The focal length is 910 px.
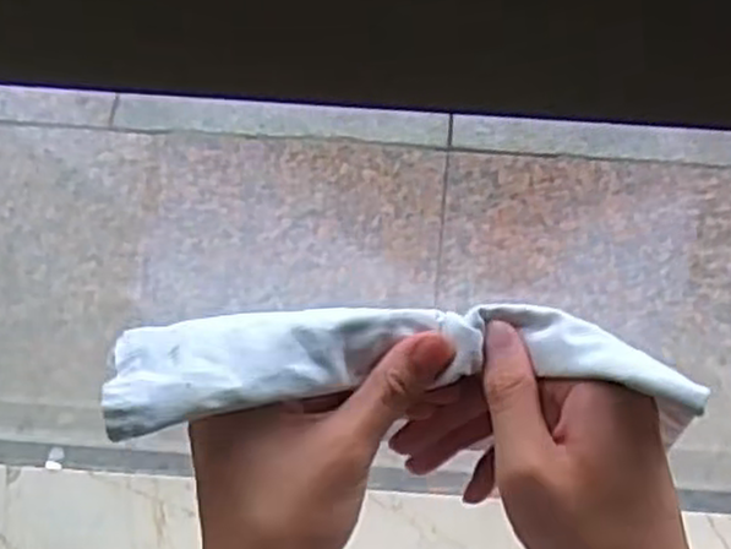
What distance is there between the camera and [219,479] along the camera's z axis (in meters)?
0.340

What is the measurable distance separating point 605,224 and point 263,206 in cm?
39.5

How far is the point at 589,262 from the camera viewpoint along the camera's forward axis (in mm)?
1003

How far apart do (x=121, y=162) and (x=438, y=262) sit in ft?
1.322

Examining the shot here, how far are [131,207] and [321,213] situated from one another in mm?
222

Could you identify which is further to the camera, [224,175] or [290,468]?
[224,175]

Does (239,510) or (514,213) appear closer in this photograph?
(239,510)

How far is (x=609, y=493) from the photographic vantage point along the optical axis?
318mm

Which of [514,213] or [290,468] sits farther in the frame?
[514,213]

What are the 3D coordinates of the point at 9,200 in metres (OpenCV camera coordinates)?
(-0.416, -0.086, 1.110)

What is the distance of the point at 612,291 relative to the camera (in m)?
0.982

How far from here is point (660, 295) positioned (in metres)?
0.975

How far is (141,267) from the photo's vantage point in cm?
104.5

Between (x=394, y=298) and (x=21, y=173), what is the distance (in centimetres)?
47.9

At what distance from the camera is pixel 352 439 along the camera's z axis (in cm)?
33.7

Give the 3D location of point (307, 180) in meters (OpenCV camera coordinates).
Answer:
(-0.066, -0.109, 1.081)

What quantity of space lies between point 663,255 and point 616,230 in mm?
60

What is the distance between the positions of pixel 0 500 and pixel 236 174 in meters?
0.549

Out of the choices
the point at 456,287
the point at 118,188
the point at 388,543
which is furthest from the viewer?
the point at 118,188

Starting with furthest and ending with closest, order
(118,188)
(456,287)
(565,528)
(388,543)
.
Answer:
(118,188) → (456,287) → (388,543) → (565,528)

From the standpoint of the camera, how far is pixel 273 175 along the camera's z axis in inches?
42.89

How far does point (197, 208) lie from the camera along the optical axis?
107.5 centimetres

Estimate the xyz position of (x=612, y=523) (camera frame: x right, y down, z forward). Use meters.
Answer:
(0.089, 0.089, 0.317)
